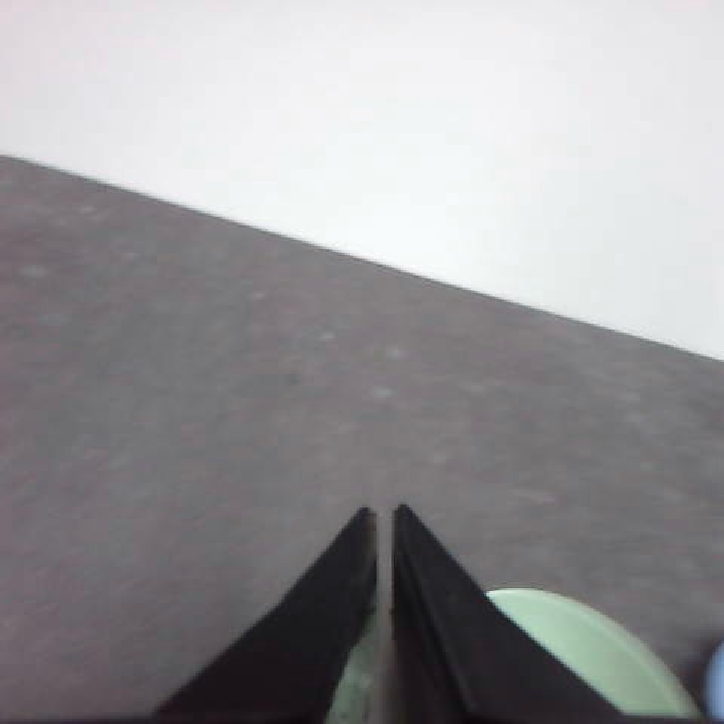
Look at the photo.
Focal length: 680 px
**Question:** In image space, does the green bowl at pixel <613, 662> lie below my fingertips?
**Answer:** Yes.

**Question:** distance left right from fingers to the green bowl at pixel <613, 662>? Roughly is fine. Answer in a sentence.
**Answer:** My estimate is 112 mm right.

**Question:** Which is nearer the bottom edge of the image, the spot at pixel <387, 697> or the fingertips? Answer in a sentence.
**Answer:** The spot at pixel <387, 697> is nearer the bottom of the image than the fingertips.

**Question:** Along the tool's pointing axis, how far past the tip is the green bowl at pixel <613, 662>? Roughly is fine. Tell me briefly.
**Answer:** 164 mm more.

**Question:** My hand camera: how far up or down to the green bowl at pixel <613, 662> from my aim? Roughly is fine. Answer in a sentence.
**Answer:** The green bowl at pixel <613, 662> is 189 mm down.

